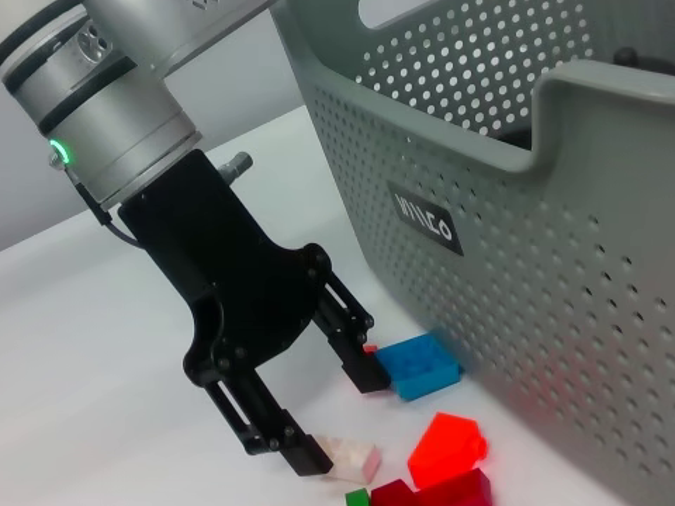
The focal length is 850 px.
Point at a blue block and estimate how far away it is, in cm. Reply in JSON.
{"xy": [419, 364], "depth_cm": 40.2}
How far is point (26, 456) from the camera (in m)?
0.47
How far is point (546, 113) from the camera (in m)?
0.21
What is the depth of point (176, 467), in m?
0.42
